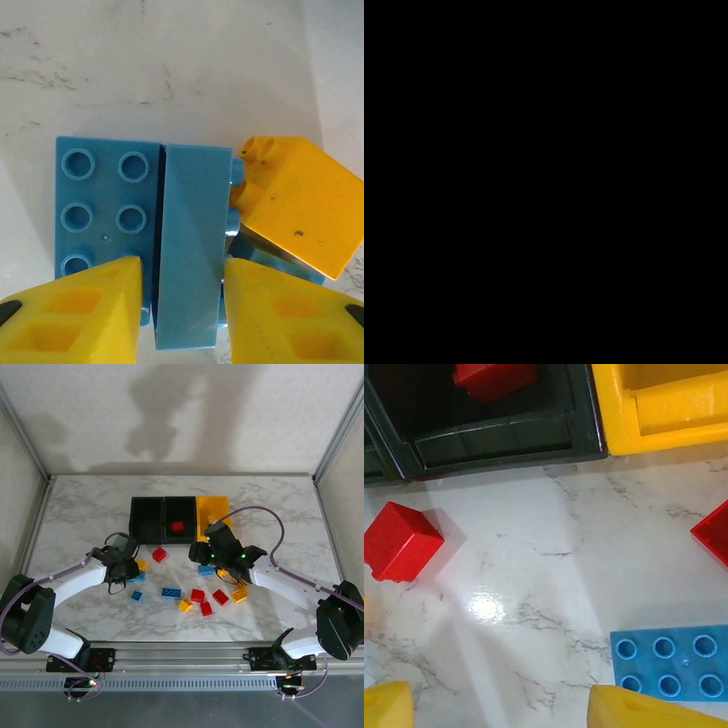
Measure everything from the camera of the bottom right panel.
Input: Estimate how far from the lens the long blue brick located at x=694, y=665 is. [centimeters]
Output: 17 centimeters
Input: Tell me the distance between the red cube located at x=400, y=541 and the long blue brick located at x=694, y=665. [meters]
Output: 0.17 meters
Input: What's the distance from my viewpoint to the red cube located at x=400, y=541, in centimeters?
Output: 24 centimeters
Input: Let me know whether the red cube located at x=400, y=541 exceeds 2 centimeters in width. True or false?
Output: true
